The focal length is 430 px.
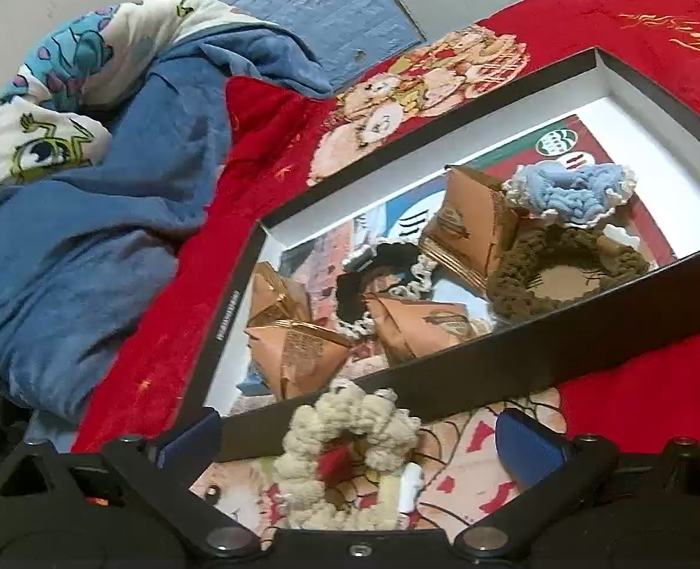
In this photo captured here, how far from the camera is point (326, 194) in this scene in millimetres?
366

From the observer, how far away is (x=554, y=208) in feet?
0.58

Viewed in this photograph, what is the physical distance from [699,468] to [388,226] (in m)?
0.27

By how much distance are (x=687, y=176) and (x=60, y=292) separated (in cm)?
62.1

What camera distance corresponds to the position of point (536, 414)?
157 mm

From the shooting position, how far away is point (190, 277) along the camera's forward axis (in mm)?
518

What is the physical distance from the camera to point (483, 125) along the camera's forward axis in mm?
302

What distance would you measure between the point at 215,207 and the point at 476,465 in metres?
0.59

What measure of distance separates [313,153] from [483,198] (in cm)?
38.8

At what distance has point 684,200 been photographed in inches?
6.58

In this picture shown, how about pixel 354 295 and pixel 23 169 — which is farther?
pixel 23 169

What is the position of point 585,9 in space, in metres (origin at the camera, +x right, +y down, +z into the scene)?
(0.289, -0.348, 0.407)

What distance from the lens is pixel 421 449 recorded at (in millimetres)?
177

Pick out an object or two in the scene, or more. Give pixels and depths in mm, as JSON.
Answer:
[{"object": "black box", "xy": [538, 358], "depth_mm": 149}]

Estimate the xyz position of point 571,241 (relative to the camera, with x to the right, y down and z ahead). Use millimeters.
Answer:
(100, -20, 179)

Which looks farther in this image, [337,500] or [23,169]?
[23,169]

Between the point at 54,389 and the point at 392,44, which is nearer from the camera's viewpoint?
the point at 54,389

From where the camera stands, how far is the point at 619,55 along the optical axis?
0.945ft
